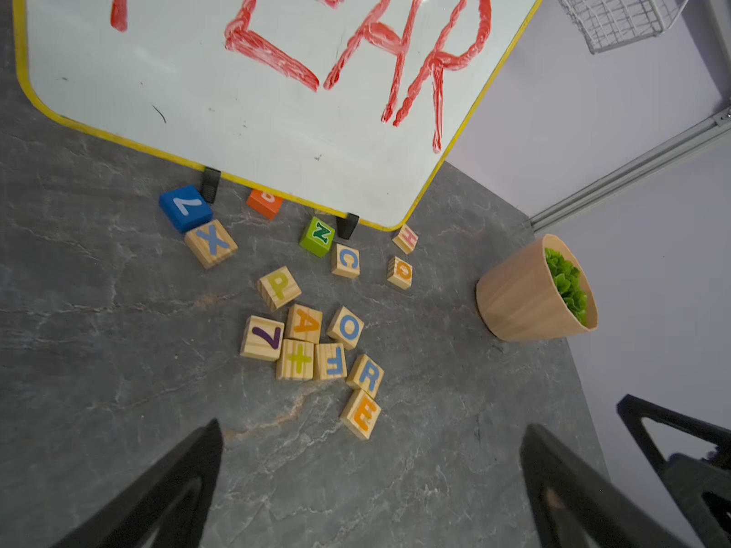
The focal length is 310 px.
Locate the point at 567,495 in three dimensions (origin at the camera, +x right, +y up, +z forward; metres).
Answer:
(0.048, -0.049, 0.075)

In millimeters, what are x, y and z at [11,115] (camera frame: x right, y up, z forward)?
(-258, 108, 216)

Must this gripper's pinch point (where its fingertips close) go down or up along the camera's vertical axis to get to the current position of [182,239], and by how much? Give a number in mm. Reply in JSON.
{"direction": "up", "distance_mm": 77}

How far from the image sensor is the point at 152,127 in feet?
0.79

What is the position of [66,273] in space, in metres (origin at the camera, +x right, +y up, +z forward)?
(-0.204, 0.001, 0.205)

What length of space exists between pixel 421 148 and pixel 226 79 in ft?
0.67

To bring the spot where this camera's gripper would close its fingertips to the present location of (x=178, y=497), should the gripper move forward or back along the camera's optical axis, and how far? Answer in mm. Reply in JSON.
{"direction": "back", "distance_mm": 19}

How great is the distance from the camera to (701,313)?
21.96 inches

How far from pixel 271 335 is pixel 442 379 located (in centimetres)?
22.8

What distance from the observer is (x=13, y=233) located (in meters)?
0.20

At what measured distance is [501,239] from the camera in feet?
2.13

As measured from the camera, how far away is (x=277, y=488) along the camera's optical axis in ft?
0.77

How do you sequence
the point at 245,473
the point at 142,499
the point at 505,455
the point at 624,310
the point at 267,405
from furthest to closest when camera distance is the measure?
the point at 624,310
the point at 505,455
the point at 267,405
the point at 245,473
the point at 142,499

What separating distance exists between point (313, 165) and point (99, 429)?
0.843 feet

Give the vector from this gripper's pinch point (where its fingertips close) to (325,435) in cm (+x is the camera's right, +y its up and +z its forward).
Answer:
(-3.4, -8.4, 17.6)

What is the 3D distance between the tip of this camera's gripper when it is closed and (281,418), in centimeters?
18.4

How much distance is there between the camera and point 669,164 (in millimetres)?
629

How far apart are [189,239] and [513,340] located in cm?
45.6

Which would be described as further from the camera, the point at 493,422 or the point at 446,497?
the point at 493,422

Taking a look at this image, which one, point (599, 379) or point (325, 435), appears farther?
point (599, 379)

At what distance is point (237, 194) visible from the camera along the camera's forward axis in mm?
309

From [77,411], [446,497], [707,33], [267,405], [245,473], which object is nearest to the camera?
[77,411]

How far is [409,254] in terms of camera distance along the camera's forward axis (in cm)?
44.1

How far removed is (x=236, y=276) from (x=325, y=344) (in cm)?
10.1

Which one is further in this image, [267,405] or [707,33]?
[707,33]

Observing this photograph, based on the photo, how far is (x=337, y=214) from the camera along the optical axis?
358 millimetres

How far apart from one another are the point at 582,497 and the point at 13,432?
0.871ft
